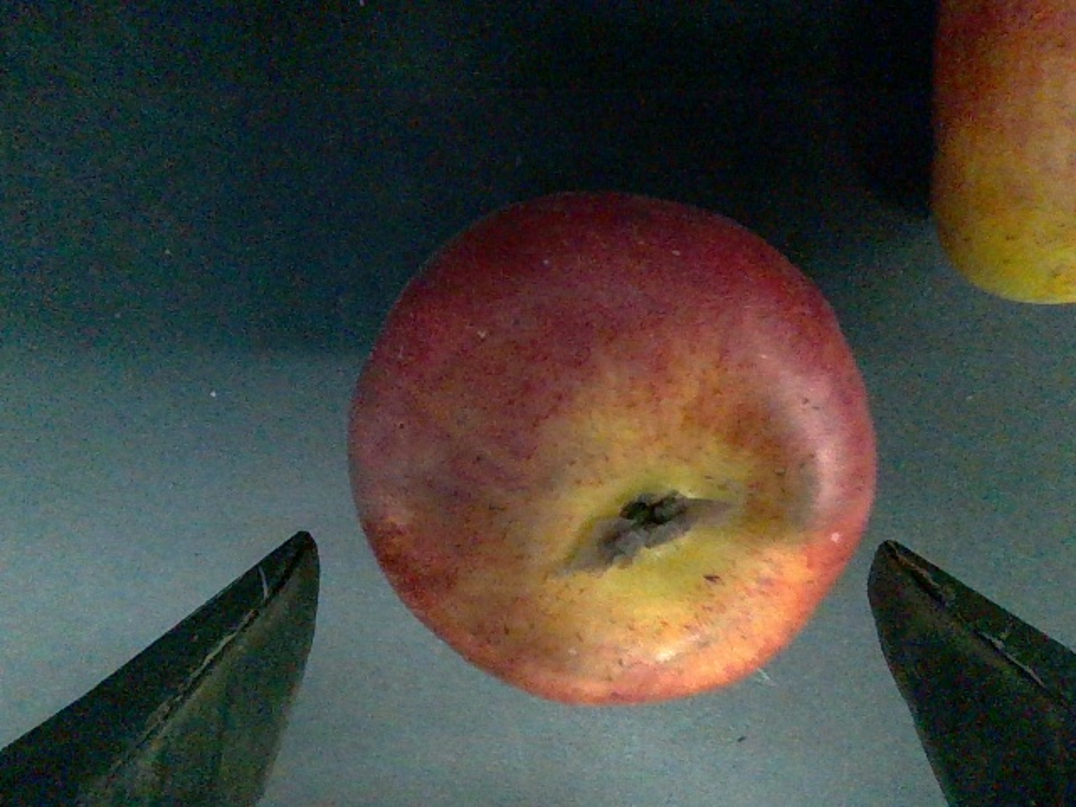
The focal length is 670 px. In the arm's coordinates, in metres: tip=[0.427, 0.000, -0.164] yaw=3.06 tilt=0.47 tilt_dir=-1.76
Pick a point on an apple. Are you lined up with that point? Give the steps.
Apple: pixel (614, 448)
Going straight down, the gripper lands at: (590, 561)
Gap right in the picture ~ -0.001 m
Gap up in the picture ~ 0.020 m
Picture right, in the arm's axes = (cos(yaw), sin(yaw)) = (cos(3.06), sin(3.06)) = (-0.997, 0.082)
Picture up, in the arm's axes = (-sin(yaw), cos(yaw)) = (-0.082, -0.997)
Move = gap right * picture right + gap up * picture up = -0.001 * (-0.997, 0.082) + 0.020 * (-0.082, -0.997) = (-0.001, -0.020) m
Goal = tip + move = (0.427, 0.000) + (-0.001, -0.020) = (0.426, -0.020) m
Distance to move = sqrt((-0.001)**2 + (-0.020)**2) = 0.02002 m
Lined up (within 0.02 m)? 0.02002 >= 0.02, so no
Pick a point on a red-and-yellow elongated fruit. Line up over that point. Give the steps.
Red-and-yellow elongated fruit: pixel (1006, 152)
Going straight down, the gripper lands at: (590, 561)
Gap right in the picture ~ 0.063 m
Gap up in the picture ~ 0.062 m
Picture right, in the arm's axes = (cos(yaw), sin(yaw)) = (cos(3.06), sin(3.06)) = (-0.997, 0.082)
Picture up, in the arm's axes = (-sin(yaw), cos(yaw)) = (-0.082, -0.997)
Move = gap right * picture right + gap up * picture up = 0.063 * (-0.997, 0.082) + 0.062 * (-0.082, -0.997) = (-0.068, -0.057) m
Goal = tip + move = (0.427, 0.000) + (-0.068, -0.057) = (0.359, -0.057) m
Distance to move = sqrt((-0.068)**2 + (-0.057)**2) = 0.089 m
Lined up before the move (within 0.02 m)? 0.089 >= 0.02, so no
